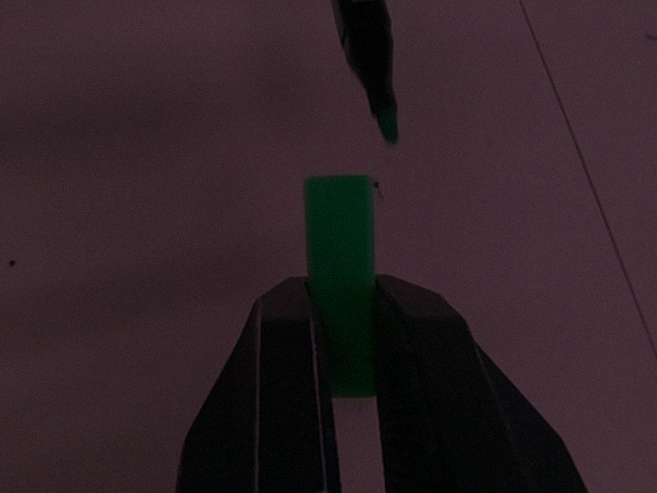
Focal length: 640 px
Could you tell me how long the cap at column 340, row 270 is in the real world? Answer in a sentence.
The actual length of the cap at column 340, row 270 is close to 3.3 centimetres.
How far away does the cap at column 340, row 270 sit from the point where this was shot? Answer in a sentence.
Looking through the camera, the cap at column 340, row 270 is about 9.4 centimetres away.
